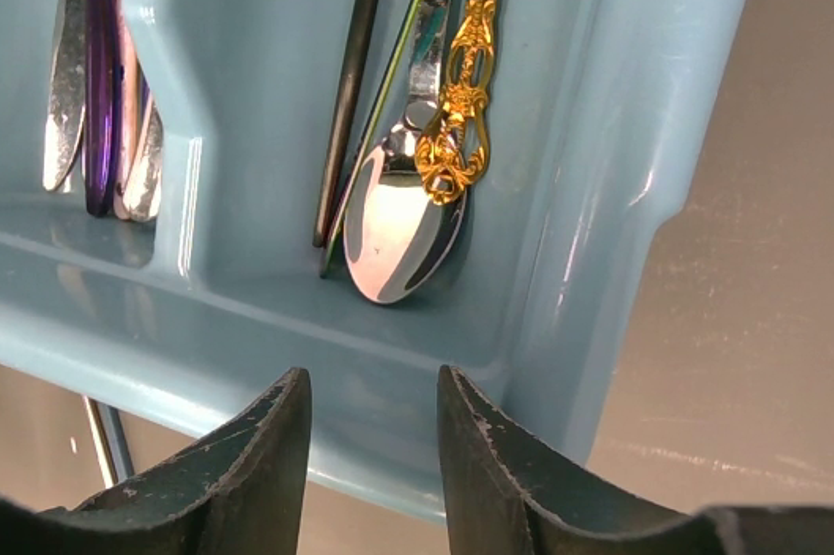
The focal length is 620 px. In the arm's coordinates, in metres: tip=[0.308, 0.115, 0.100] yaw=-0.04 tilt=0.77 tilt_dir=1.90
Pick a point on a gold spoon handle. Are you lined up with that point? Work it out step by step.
Gold spoon handle: at (446, 172)
Where the gripper would land if it went straight down: (436, 329)
Error right in the picture ≈ 0.000 m
Error up in the picture ≈ 0.051 m
Picture right, in the arm's axes = (cos(yaw), sin(yaw)) = (cos(-0.04), sin(-0.04)) = (0.999, -0.040)
Picture up, in the arm's axes = (-sin(yaw), cos(yaw)) = (0.040, 0.999)
Move = error right × picture right + error up × picture up = 0.000 × (0.999, -0.040) + 0.051 × (0.040, 0.999) = (0.002, 0.051) m
Goal = tip + move = (0.308, 0.115) + (0.002, 0.051) = (0.310, 0.166) m
Length of the move = √(0.002² + 0.051²) = 0.051 m
Lined up (within 0.02 m)? 0.051 ≥ 0.02, so no
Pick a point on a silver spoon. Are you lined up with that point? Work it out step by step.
Silver spoon: at (398, 235)
Where the gripper would land if it went straight down: (436, 329)
Error right in the picture ≈ -0.015 m
Error up in the picture ≈ 0.030 m
Picture right, in the arm's axes = (cos(yaw), sin(yaw)) = (cos(-0.04), sin(-0.04)) = (0.999, -0.040)
Picture up, in the arm's axes = (-sin(yaw), cos(yaw)) = (0.040, 0.999)
Move = error right × picture right + error up × picture up = -0.015 × (0.999, -0.040) + 0.030 × (0.040, 0.999) = (-0.014, 0.031) m
Goal = tip + move = (0.308, 0.115) + (-0.014, 0.031) = (0.294, 0.146) m
Length of the move = √((-0.014)² + 0.031²) = 0.034 m
Lined up (within 0.02 m)? 0.034 ≥ 0.02, so no
